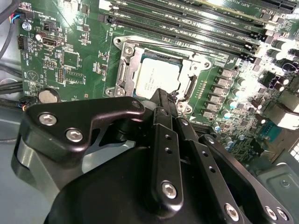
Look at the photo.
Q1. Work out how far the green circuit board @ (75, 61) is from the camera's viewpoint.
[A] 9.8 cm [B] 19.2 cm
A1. [B] 19.2 cm

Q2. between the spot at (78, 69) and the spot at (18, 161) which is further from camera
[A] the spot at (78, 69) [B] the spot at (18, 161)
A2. [A] the spot at (78, 69)

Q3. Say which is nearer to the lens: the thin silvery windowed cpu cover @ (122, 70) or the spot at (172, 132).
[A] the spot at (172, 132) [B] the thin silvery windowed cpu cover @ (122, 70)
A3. [A] the spot at (172, 132)

